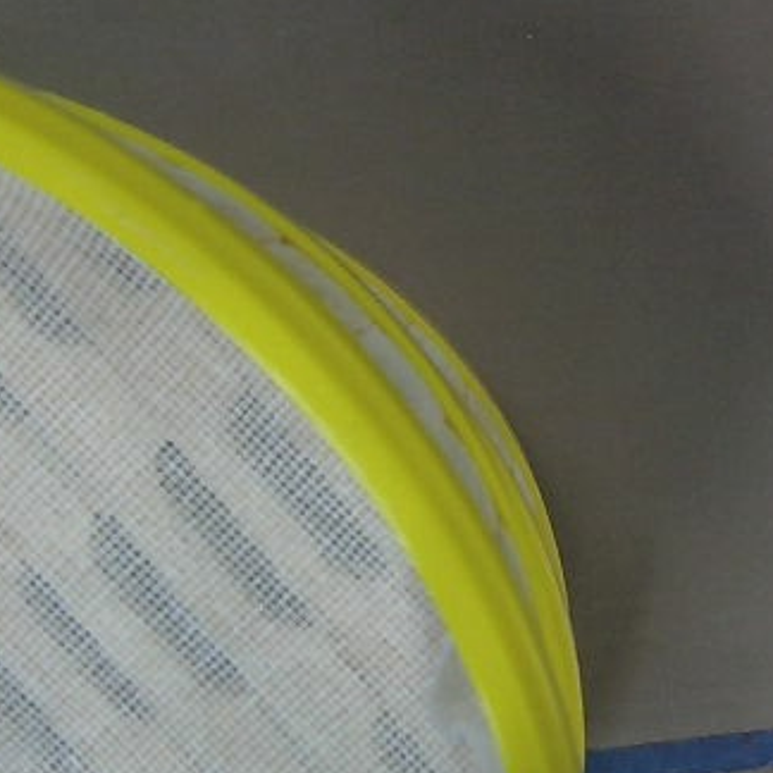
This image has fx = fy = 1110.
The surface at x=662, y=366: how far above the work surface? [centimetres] Relative to the work surface, the height of the surface at x=662, y=366 is 0.0 centimetres.
